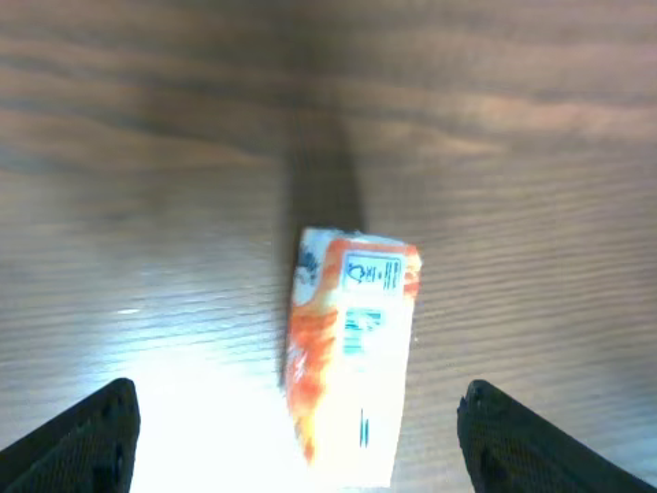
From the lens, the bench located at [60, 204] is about fifteen centimetres away.
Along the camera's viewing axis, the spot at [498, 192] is twenty centimetres out.
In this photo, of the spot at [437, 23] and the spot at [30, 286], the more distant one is the spot at [437, 23].
